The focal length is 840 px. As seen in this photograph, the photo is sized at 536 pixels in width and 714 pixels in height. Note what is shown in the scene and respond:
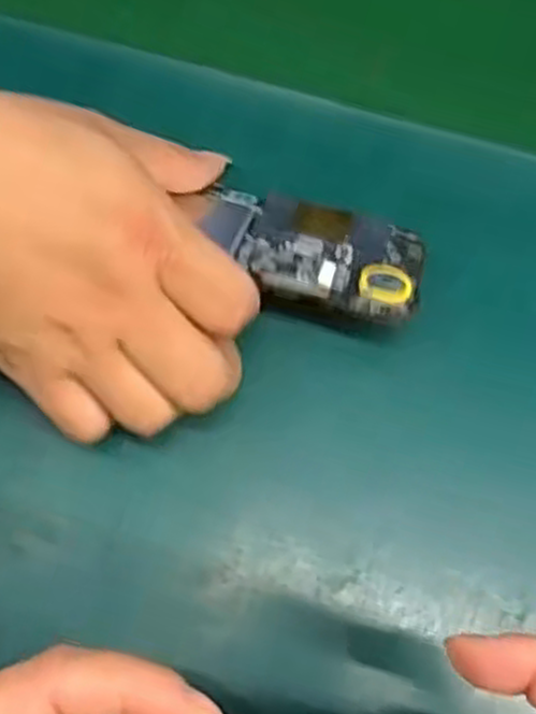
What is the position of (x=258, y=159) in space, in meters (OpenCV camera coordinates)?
(-0.004, -0.089, 0.379)

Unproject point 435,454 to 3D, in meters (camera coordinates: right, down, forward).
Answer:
(0.069, 0.040, 0.349)

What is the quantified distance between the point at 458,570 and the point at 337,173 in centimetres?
17.6

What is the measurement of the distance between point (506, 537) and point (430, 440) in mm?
49

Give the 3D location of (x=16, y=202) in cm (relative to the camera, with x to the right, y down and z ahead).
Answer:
(-8.2, -5.0, 27.4)

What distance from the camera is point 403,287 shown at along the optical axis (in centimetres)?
32.9

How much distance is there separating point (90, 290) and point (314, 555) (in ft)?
0.439

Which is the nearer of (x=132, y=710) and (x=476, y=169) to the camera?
(x=132, y=710)

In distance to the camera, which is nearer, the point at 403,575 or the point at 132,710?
the point at 132,710

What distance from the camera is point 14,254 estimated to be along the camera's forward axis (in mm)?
277

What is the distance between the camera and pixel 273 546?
1.086 ft

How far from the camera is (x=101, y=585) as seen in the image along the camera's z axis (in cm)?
32.4

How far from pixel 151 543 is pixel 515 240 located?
0.201m

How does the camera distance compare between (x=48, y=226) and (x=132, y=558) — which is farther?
(x=132, y=558)

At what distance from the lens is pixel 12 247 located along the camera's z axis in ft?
0.908

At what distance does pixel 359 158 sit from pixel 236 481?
15.3cm

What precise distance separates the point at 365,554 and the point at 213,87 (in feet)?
0.738

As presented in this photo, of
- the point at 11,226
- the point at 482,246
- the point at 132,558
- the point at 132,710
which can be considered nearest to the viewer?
the point at 132,710

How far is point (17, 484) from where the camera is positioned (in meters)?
0.326

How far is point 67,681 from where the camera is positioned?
197 mm

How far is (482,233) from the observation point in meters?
0.369

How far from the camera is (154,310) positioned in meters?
0.292

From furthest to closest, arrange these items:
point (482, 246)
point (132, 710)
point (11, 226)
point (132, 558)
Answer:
1. point (482, 246)
2. point (132, 558)
3. point (11, 226)
4. point (132, 710)
